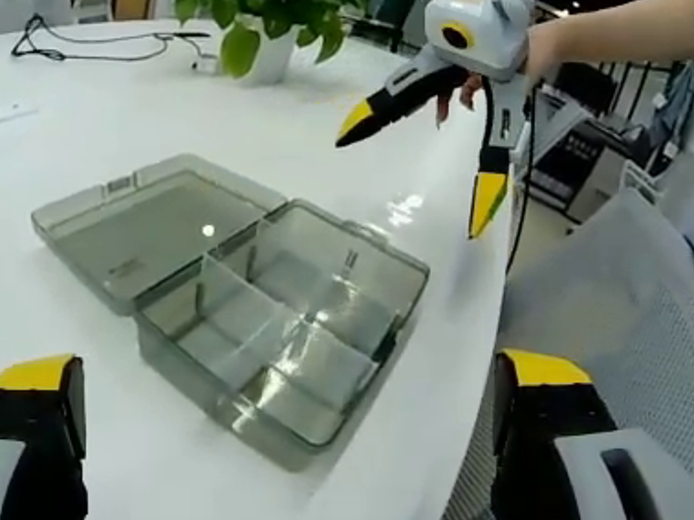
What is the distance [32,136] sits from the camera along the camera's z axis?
30.7 cm

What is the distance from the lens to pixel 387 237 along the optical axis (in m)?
0.379

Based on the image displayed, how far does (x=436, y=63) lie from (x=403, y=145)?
0.311m

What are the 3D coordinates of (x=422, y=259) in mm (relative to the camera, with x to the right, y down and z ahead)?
(72, 0, 368)

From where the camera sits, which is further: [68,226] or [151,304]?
[68,226]

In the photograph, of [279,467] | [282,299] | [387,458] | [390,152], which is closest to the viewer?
[279,467]

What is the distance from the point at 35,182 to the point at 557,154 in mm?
3226

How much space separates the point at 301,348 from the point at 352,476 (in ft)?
0.296

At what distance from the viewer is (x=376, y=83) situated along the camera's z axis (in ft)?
3.147

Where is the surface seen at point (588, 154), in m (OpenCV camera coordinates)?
(1.924, -0.703, 2.516)

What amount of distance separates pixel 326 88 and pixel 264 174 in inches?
17.75

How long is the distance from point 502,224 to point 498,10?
0.312m

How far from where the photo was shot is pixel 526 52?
10.15 inches

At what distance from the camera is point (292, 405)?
209 mm

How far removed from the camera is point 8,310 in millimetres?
171

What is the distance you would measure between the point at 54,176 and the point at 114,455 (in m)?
0.267

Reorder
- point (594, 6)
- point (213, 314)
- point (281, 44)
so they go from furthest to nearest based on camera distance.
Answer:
point (594, 6)
point (281, 44)
point (213, 314)

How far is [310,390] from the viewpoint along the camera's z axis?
0.221 m

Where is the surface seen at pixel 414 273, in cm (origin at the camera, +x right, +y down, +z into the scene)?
(4.8, 1.0, 27.1)

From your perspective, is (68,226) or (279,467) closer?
(279,467)

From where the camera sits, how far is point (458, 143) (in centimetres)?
72.6

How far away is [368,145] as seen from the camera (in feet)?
1.840

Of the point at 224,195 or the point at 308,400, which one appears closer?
the point at 308,400
